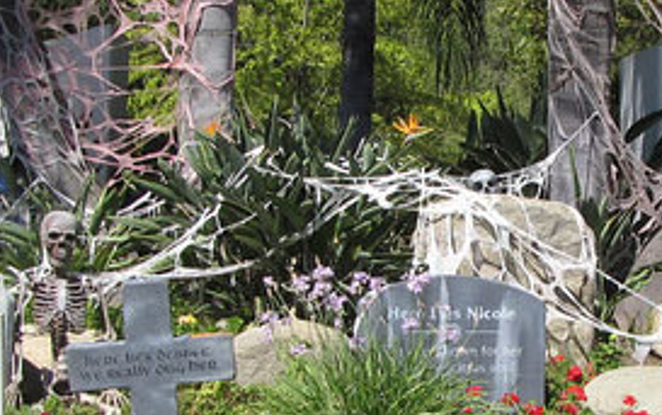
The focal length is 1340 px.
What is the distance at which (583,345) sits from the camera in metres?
8.60

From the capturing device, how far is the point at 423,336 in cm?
728

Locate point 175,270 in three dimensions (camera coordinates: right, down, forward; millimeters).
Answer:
(-1016, 412, 8762)

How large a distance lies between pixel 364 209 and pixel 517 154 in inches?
91.6

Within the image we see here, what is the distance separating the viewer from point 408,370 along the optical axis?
6570 millimetres

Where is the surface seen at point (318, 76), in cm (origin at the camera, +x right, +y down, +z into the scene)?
(-18, -197, 2019)

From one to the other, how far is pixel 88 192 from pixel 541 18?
12374 mm

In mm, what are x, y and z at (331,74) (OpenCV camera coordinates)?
(-2, -1988, 19996)

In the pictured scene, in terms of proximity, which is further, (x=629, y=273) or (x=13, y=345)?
(x=629, y=273)

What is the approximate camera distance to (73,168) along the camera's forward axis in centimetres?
1008

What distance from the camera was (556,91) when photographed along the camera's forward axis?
9744 millimetres

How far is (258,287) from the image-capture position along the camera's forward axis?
9.19 metres

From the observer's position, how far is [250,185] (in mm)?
9065

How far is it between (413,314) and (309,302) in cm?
100

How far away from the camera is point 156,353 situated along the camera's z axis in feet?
19.9

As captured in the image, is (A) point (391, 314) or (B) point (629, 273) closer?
(A) point (391, 314)

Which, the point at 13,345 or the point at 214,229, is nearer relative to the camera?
the point at 13,345

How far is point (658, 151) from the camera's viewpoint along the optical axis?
36.9 feet

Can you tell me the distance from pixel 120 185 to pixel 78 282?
299 cm

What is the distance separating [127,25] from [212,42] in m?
0.67

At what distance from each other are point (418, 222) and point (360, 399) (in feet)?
9.09
